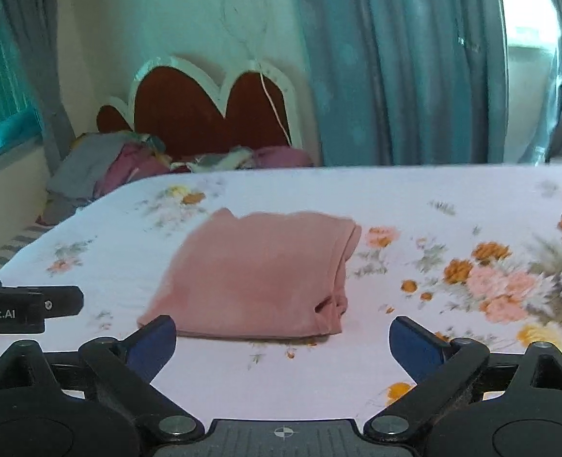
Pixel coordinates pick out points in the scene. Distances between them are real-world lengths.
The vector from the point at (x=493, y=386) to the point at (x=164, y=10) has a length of 7 feet.
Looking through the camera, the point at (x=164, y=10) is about 5 feet away.
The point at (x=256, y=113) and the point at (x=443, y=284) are 5 feet apart.
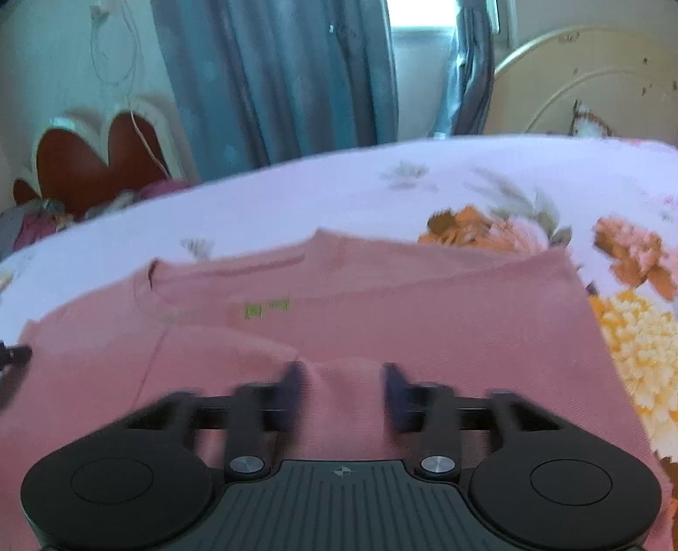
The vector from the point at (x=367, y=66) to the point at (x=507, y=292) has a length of 3 feet.
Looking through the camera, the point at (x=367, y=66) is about 3 feet away.
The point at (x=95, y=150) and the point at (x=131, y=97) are 1 foot apart.
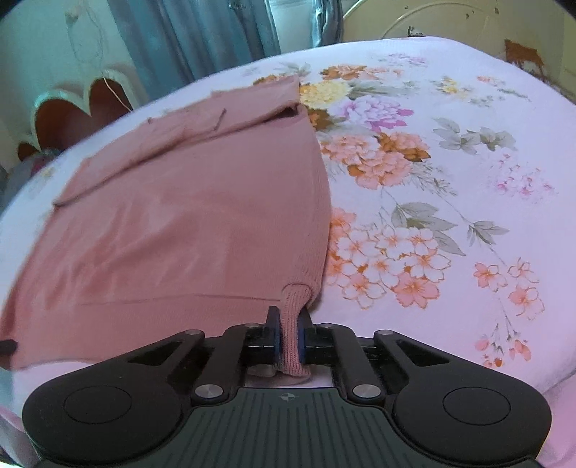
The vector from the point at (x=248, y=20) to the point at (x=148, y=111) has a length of 3 feet.
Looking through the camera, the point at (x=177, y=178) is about 1 foot away.
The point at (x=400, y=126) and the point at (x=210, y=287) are 1 foot apart.
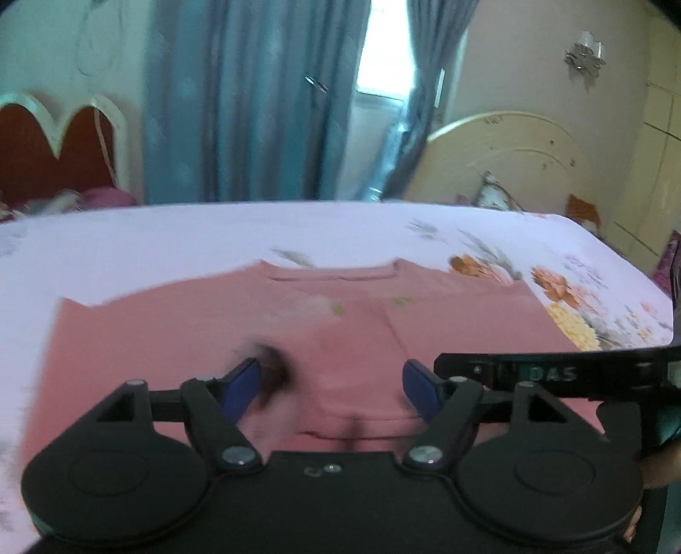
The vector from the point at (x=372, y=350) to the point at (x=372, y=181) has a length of 4 feet.
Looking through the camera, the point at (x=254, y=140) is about 4 feet away.
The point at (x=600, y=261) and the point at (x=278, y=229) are 2 feet apart.
